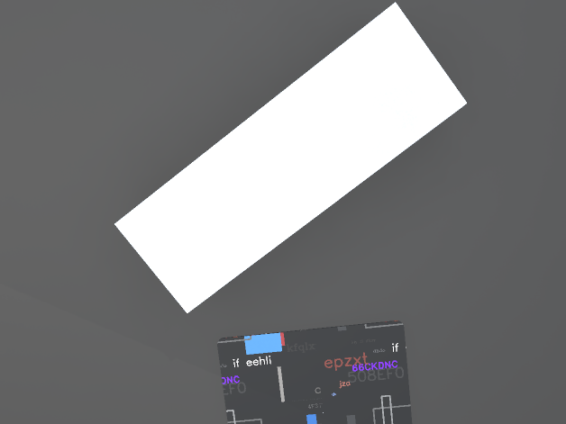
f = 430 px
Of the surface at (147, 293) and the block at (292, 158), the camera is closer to the block at (292, 158).
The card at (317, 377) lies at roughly 19.9 centimeters from the camera.
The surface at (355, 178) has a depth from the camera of 16.2 centimeters.
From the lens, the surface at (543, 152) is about 18.5 centimeters away.
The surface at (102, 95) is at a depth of 18.7 centimeters.
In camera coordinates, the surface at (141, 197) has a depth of 19.1 centimeters.
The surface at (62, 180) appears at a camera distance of 19.1 centimeters.
